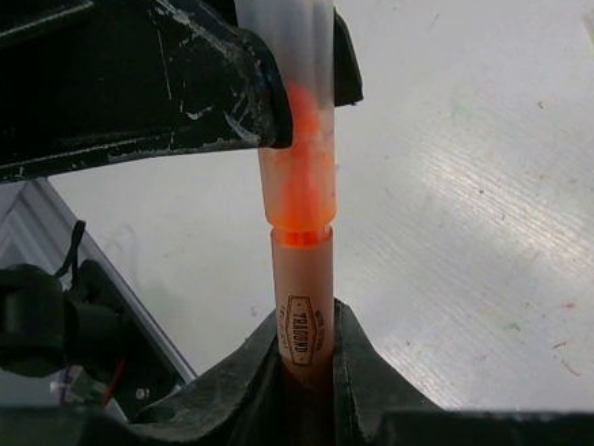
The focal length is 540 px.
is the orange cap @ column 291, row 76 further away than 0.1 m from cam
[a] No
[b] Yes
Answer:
[a] No
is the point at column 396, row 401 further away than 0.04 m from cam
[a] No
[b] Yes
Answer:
[b] Yes
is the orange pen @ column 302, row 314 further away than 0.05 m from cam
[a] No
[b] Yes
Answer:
[b] Yes
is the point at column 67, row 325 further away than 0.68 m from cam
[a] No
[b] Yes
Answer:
[a] No
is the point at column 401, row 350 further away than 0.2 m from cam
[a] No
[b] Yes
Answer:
[b] Yes
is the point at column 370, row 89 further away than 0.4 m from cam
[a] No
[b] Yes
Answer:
[b] Yes
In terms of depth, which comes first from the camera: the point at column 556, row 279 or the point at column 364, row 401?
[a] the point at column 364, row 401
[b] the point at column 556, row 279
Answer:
[a] the point at column 364, row 401
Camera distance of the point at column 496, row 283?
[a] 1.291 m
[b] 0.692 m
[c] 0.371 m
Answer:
[c] 0.371 m
